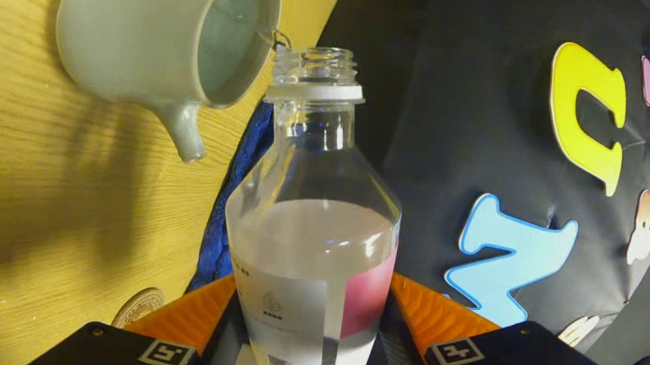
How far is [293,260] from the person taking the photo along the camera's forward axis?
84 millimetres

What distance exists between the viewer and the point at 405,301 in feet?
0.368

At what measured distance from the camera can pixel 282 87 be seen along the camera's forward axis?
0.085m

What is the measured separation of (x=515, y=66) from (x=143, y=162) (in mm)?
598

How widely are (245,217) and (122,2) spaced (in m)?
0.083

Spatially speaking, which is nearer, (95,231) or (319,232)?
(319,232)

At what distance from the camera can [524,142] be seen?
44.0 centimetres

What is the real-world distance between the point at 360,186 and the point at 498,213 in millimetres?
458

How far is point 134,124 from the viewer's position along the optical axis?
5.58 inches

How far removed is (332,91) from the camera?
85mm

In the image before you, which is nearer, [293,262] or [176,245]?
[293,262]

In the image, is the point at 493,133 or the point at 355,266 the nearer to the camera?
the point at 355,266

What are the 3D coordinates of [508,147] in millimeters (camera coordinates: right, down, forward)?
(319, -58, 441)

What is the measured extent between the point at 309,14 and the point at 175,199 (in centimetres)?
36.0

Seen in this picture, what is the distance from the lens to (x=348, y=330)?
3.88 inches

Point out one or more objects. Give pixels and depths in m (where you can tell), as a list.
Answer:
- teapot [149, 25]: 0.056 m
- counter [19, 194]

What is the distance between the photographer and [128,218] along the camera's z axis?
0.167 m

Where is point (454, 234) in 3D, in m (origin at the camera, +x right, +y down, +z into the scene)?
(0.213, 0.103, 0.452)
